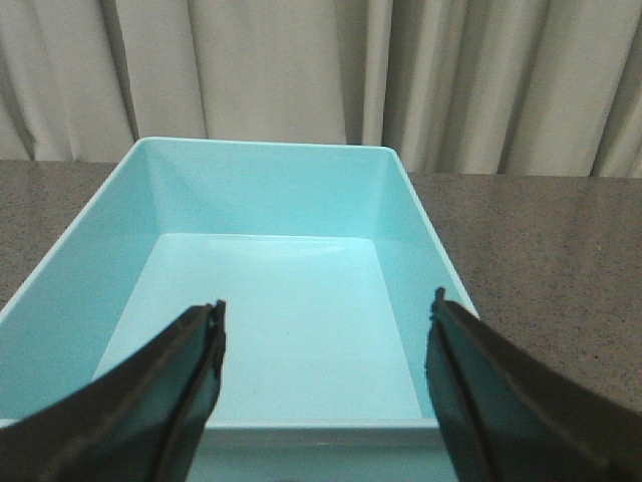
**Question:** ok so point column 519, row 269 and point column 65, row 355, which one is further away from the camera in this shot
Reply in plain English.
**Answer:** Point column 519, row 269 is deeper.

